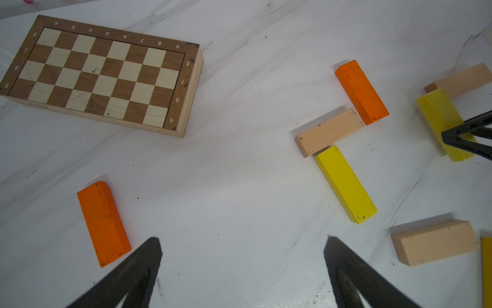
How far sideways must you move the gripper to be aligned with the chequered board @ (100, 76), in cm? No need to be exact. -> left: 19 cm
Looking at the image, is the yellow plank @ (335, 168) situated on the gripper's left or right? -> right
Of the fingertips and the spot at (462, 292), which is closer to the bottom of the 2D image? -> the spot at (462, 292)
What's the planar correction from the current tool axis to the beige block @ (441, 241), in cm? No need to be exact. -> right: 23 cm, down: 9 cm
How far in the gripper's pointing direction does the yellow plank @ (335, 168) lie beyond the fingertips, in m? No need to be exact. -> roughly 0.12 m
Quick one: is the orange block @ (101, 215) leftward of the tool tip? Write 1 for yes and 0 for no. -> 1
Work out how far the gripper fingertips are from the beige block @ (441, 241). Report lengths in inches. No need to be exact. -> roughly 10 in
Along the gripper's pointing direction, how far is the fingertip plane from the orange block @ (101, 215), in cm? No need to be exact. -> roughly 9 cm
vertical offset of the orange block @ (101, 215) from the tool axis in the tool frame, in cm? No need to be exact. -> down: 7 cm
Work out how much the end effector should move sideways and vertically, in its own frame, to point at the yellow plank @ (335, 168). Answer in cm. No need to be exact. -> right: 12 cm, down: 3 cm
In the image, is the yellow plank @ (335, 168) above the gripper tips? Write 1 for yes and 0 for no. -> 1
